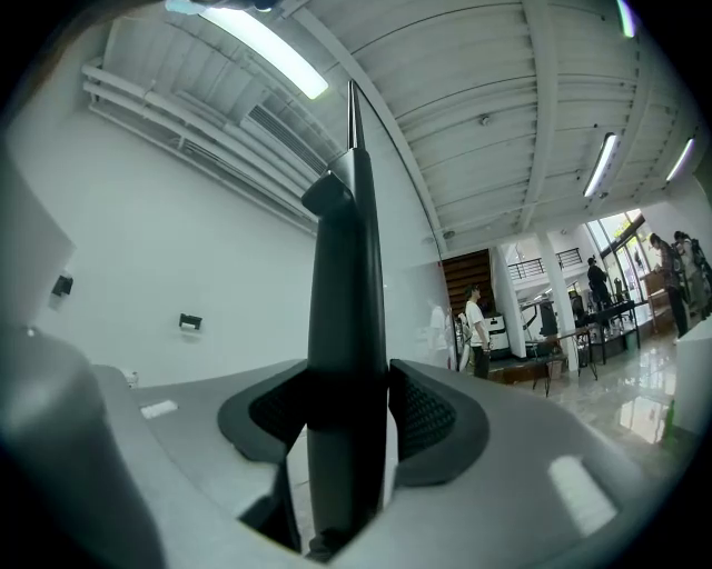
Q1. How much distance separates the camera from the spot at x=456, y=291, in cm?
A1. 389.1 cm

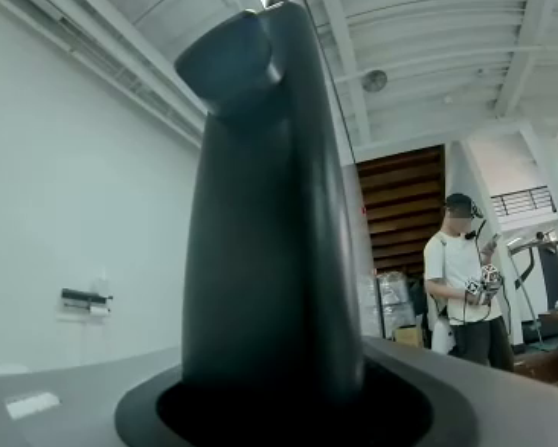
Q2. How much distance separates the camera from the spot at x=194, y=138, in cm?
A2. 193.5 cm

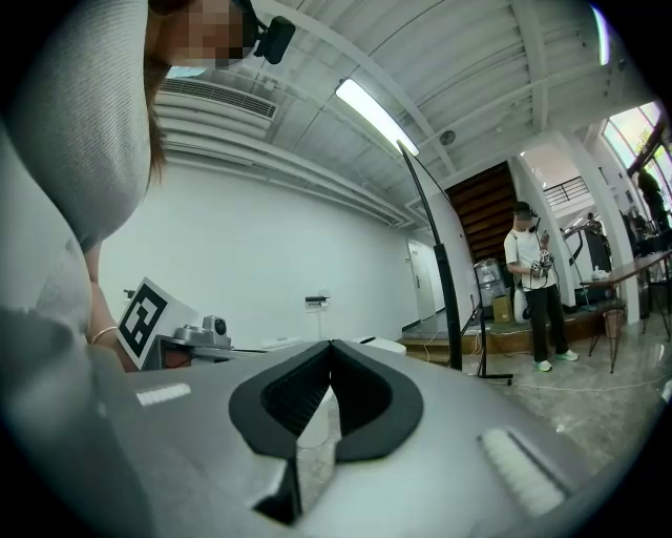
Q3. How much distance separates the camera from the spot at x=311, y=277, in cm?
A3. 177.2 cm

